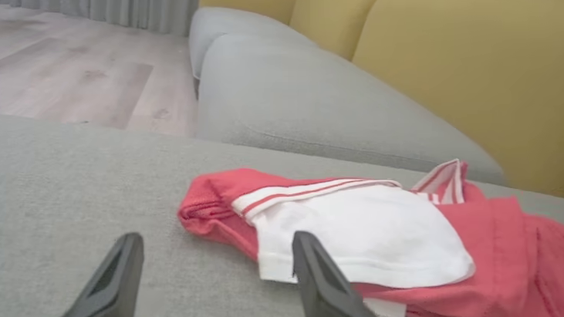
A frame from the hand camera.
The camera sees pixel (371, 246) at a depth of 0.248 metres.
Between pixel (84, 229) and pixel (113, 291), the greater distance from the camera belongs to pixel (84, 229).
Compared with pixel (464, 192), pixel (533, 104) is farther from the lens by 0.503 metres.
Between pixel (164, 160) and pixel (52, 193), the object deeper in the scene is pixel (164, 160).
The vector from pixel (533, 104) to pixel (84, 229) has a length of 0.892 metres.
